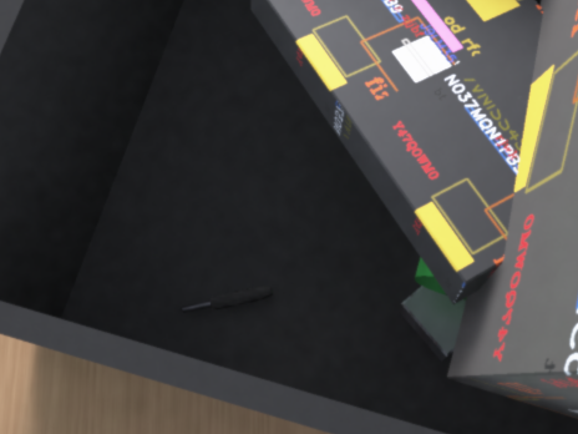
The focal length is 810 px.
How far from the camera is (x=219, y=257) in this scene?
1.640 ft

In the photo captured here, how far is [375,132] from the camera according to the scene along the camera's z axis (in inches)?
13.70

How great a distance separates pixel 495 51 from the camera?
0.369 m

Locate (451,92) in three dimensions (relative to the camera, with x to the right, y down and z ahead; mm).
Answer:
(73, -56, 358)

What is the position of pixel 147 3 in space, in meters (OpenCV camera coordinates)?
(-0.084, -0.128, 0.490)

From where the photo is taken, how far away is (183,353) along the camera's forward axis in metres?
0.488

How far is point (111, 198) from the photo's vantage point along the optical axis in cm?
51.6

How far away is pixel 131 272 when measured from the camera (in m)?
0.503

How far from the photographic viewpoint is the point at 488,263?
32.2 cm

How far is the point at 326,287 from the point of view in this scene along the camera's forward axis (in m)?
0.489

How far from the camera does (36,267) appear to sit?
1.479ft
